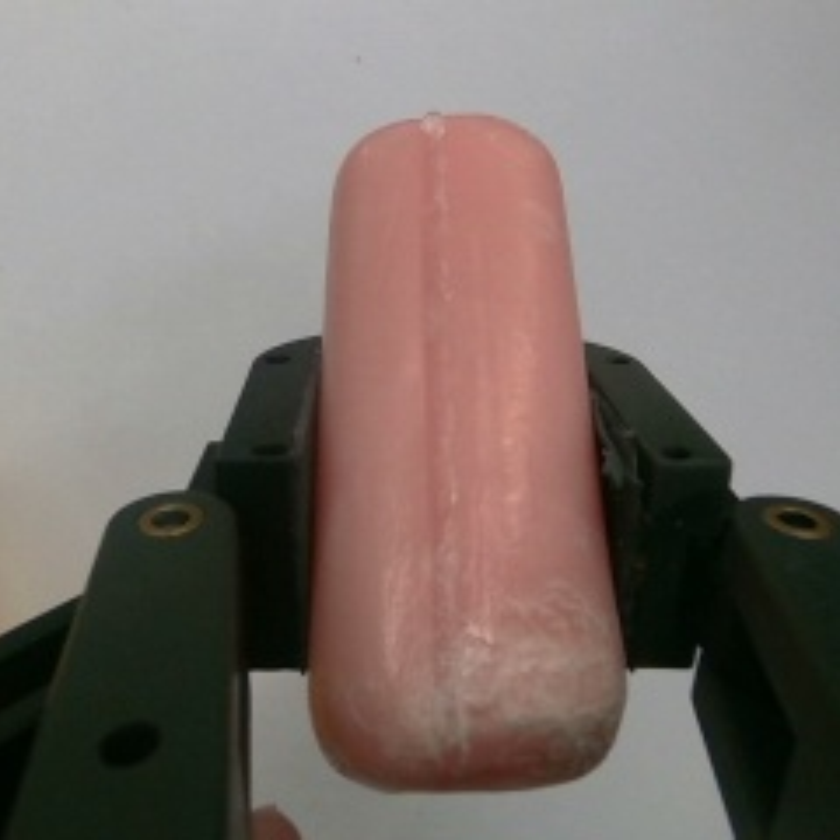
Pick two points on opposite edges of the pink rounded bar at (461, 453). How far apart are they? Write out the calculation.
Physical size ≈ 3.2 cm
Opposite edges: (320, 453), (593, 453)
Size in pixels = 593 - 320 = 273 px
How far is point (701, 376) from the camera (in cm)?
25.3
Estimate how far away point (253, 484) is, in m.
0.080
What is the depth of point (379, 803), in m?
0.189
